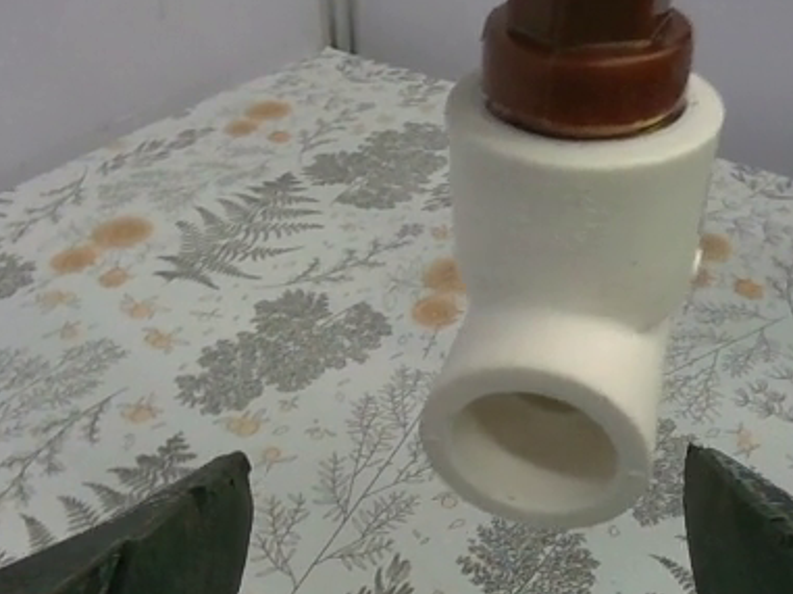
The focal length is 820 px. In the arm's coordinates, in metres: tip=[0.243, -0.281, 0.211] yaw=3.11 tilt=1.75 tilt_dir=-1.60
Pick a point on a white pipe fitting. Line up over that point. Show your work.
White pipe fitting: pixel (575, 232)
Spot straight below the gripper: (467, 477)
Offset right in the picture ≈ 0.013 m
Offset up in the picture ≈ -0.012 m, ignoring height (the point only appears above the landing spot because of the viewpoint)
Picture right, in the arm's axes = (cos(yaw), sin(yaw)) = (cos(3.11), sin(3.11)) = (-1.000, 0.032)
Picture up, in the arm's axes = (-sin(yaw), cos(yaw)) = (-0.032, -1.000)
Move = offset right · picture right + offset up · picture up = 0.013 · (-1.000, 0.032) + (-0.012) · (-0.032, -1.000) = (-0.013, 0.012) m
New position = tip + move = (0.243, -0.281) + (-0.013, 0.012) = (0.230, -0.269) m
Length of the move = √((-0.013)² + 0.012²) = 0.018 m
Lined up before moving (within 0.02 m)? 0.018 < 0.02, so yes
